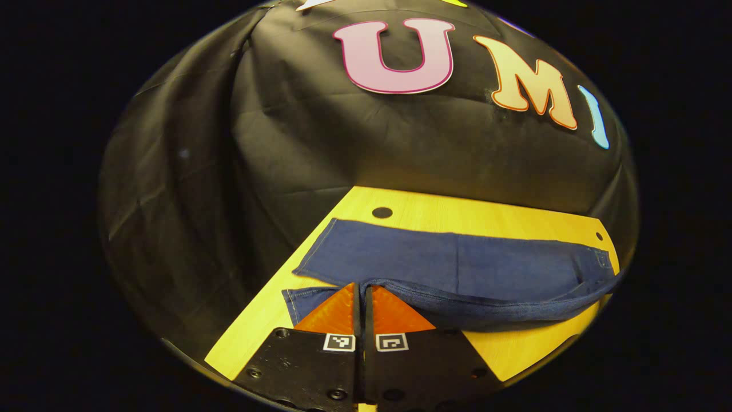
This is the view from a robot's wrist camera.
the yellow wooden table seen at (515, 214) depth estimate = 40.6 centimetres
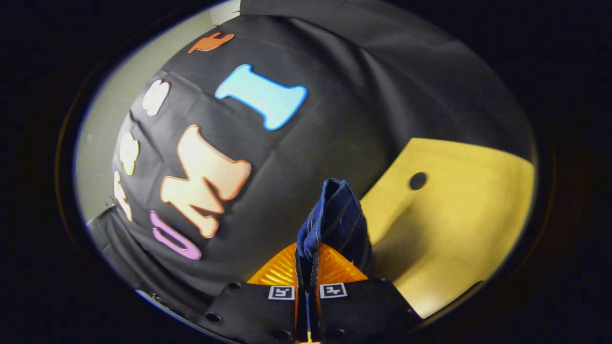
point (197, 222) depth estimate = 47.9 centimetres
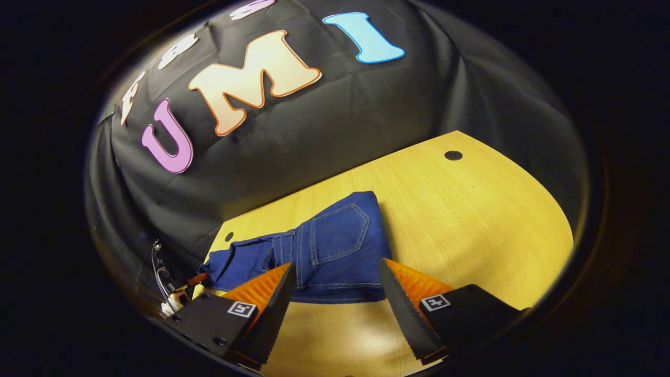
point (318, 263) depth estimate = 28.7 centimetres
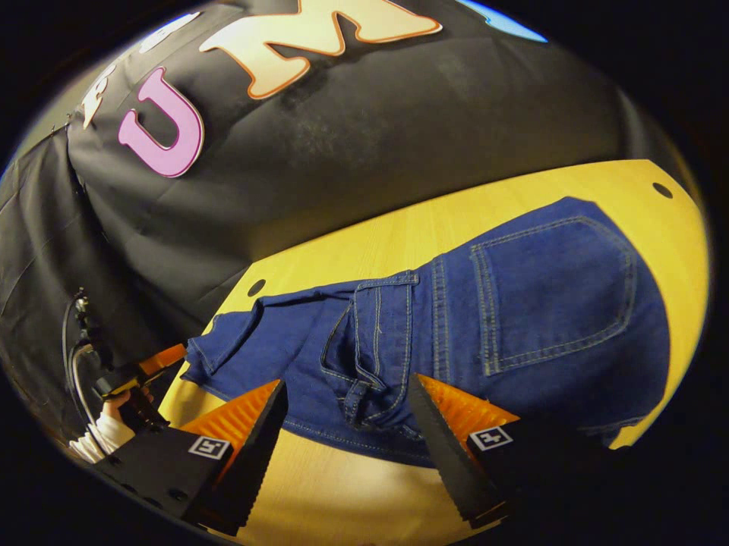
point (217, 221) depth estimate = 47.9 centimetres
